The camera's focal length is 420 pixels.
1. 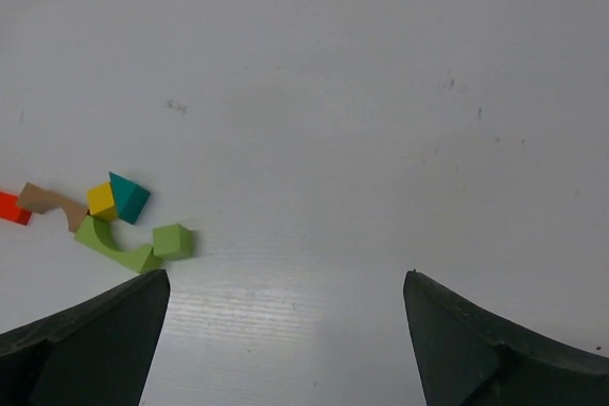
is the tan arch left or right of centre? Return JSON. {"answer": "left"}
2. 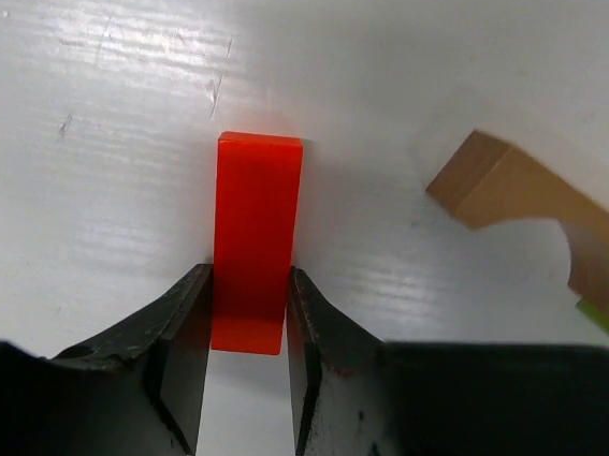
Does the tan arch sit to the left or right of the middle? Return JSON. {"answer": "right"}
